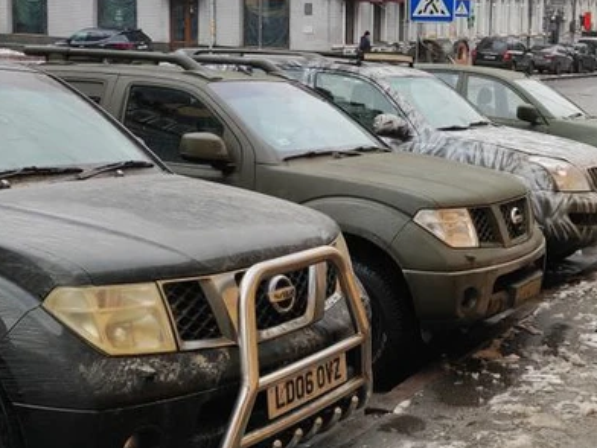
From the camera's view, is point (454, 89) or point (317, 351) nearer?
point (317, 351)

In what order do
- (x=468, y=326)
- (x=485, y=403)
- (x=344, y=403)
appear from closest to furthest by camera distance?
(x=344, y=403), (x=485, y=403), (x=468, y=326)

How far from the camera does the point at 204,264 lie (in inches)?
157

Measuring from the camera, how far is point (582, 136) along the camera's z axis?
11418 millimetres

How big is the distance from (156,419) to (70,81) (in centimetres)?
422

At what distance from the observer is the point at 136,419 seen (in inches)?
147

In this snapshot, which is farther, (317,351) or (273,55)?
(273,55)

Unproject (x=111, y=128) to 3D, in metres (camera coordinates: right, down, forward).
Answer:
(-0.89, -0.46, 5.64)

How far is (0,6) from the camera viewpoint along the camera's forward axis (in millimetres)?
50476

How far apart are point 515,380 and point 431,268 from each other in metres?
0.81

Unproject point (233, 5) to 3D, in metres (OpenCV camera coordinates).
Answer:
(-2.54, -8.70, 46.22)

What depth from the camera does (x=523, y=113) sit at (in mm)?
11135

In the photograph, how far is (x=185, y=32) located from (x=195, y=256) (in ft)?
146

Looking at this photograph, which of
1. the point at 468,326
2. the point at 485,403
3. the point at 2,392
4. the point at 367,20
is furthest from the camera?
the point at 367,20

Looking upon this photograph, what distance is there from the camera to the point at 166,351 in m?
3.82

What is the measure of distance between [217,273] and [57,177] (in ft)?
4.17

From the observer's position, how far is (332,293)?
4.65m

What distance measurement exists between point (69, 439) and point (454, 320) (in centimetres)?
315

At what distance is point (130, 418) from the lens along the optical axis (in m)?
3.73

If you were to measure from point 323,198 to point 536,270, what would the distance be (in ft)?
4.96

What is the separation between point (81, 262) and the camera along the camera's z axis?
3.82 metres

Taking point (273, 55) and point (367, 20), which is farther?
point (367, 20)

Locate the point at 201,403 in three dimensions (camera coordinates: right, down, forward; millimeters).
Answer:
(-320, 598, 3864)
